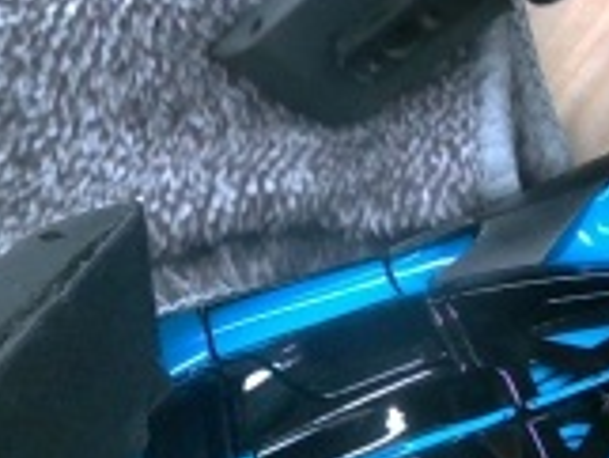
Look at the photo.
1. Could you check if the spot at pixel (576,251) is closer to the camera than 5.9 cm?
No.
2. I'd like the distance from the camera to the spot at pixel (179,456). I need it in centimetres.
8.5
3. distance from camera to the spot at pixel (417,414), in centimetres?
8.5
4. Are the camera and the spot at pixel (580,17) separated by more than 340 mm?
No.
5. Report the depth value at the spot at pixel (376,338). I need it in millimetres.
95
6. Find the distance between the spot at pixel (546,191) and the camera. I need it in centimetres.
10.9
